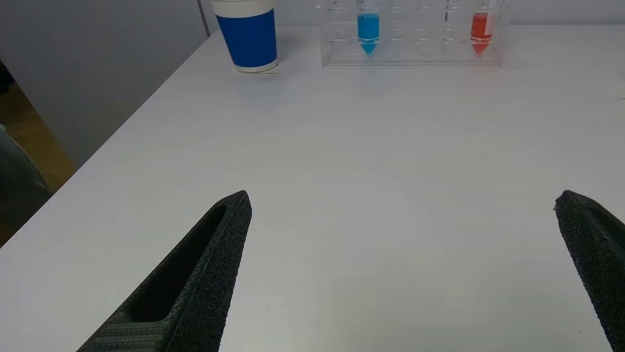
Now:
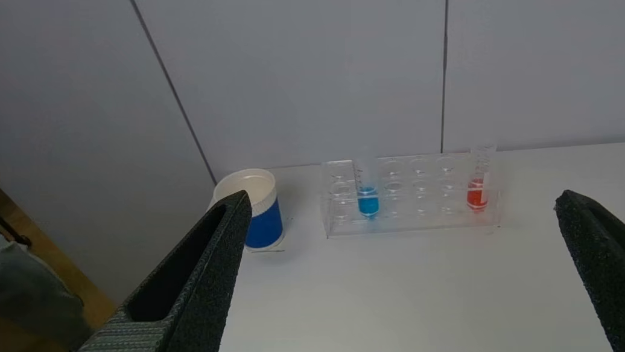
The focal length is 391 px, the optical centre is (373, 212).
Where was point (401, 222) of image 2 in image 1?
[401, 56]
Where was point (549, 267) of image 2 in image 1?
[550, 88]
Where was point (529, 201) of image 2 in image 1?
[533, 50]
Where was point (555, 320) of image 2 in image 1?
[554, 118]
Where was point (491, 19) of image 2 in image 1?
out of view
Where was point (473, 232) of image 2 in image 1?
[475, 65]
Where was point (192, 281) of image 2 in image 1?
on the gripper
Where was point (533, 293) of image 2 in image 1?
[533, 103]
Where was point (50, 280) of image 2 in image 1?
[30, 169]
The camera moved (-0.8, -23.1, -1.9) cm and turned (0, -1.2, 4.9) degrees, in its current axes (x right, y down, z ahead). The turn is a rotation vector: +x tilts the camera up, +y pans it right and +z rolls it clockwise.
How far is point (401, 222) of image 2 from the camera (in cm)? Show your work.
In image 1: (401, 56)
Lens distortion: small
Without the rotation = (401, 56) rotated by (0, 1.2, -4.9) degrees = (396, 54)
Disparity in y = 54 − 222 = -168 px
Pixels from centre = 54 − 212 = -158 px
Depth = (focal length × move down − pixels from centre × move ahead) / disparity = (391 × (-23.1) − (-158) × (-1.9)) / (-168) = (-9032.1 − 300.2) / (-168) = -9332.3 / (-168) = 55.5 cm
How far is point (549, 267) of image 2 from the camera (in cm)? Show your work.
In image 1: (550, 88)
Lens distortion: small
Without the rotation = (550, 88) rotated by (0, 1.2, -4.9) degrees = (549, 72)
Disparity in y = 72 − 267 = -195 px
Pixels from centre = 72 − 212 = -140 px
Depth = (focal length × move down − pixels from centre × move ahead) / disparity = (391 × (-23.1) − (-140) × (-1.9)) / (-195) = (-9032.1 − 266) / (-195) = -9298.1 / (-195) = 47.7 cm
